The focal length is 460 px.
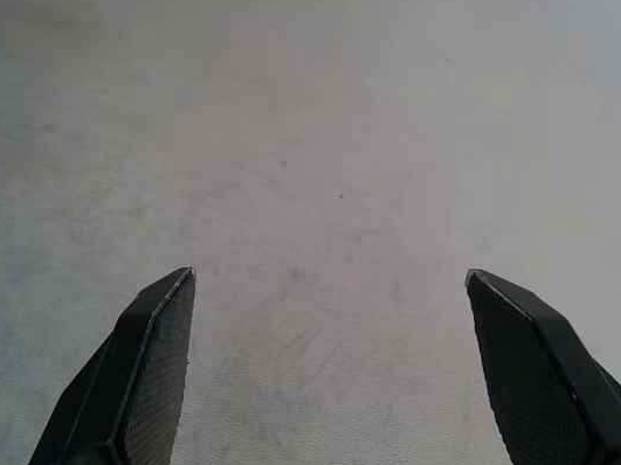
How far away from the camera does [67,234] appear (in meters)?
0.155

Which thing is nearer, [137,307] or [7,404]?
[137,307]

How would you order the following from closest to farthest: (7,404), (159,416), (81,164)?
1. (159,416)
2. (7,404)
3. (81,164)

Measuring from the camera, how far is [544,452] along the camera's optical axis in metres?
0.076

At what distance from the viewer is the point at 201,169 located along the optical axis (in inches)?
7.25

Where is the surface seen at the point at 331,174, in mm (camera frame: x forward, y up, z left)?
(199, 25, -9)

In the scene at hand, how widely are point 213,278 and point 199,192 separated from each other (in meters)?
0.038

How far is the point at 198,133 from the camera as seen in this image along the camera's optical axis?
19.5 cm

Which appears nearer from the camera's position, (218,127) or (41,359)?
(41,359)

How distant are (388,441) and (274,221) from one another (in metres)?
0.085

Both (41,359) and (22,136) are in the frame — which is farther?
(22,136)

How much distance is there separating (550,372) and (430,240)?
0.120 metres

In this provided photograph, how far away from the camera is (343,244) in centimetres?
18.1

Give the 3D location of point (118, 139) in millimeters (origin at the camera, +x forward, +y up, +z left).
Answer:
(182, 38, 78)

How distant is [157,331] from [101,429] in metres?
0.019

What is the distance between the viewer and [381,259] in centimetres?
18.2

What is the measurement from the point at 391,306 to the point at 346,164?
0.227 ft

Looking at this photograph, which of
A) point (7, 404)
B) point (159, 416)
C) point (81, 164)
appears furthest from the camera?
point (81, 164)

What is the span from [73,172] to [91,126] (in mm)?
25

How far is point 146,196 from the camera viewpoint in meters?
0.171

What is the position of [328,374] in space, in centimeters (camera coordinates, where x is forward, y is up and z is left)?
(15.0, -4.5, -0.5)

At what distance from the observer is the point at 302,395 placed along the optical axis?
0.473 feet

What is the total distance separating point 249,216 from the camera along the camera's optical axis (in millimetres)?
177
